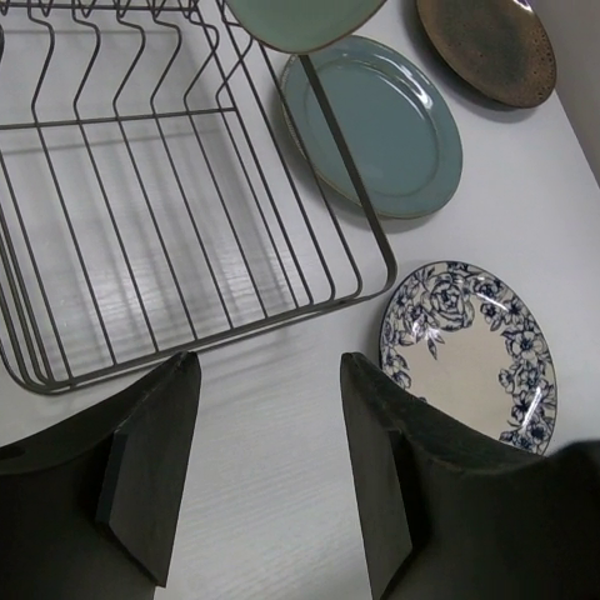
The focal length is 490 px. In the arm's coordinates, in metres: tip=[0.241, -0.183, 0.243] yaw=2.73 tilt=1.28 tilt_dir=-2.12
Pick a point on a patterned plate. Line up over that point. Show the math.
Patterned plate: at (463, 343)
Spot straight below the gripper: (151, 436)
Gap right in the picture ≈ 0.291 m
Gap up in the picture ≈ 0.099 m
Picture right, in the arm's axes = (cos(yaw), sin(yaw)) = (cos(2.73), sin(2.73)) = (-0.916, 0.400)
Picture up, in the arm's axes = (-sin(yaw), cos(yaw)) = (-0.400, -0.916)
Move = gap right · picture right + gap up · picture up = 0.291 · (-0.916, 0.400) + 0.099 · (-0.400, -0.916) = (-0.306, 0.026) m
New position = tip + move = (0.241, -0.183) + (-0.306, 0.026) = (-0.065, -0.157) m
Length of the move = √((-0.306)² + 0.026²) = 0.307 m
Already lined up (within 0.02 m)? 0.307 ≥ 0.02, so no
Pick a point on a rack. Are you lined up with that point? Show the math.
Rack: at (146, 215)
Spot straight below the gripper: (151, 436)
Gap right in the picture ≈ -0.021 m
Gap up in the picture ≈ 0.172 m
Picture right, in the arm's axes = (cos(yaw), sin(yaw)) = (cos(2.73), sin(2.73)) = (-0.916, 0.400)
Picture up, in the arm's axes = (-sin(yaw), cos(yaw)) = (-0.400, -0.916)
Move = gap right · picture right + gap up · picture up = -0.021 · (-0.916, 0.400) + 0.172 · (-0.400, -0.916) = (-0.050, -0.166) m
New position = tip + move = (0.241, -0.183) + (-0.050, -0.166) = (0.191, -0.349) m
Length of the move = √((-0.050)² + (-0.166)²) = 0.173 m
Lined up (within 0.02 m)? 0.173 ≥ 0.02, so no
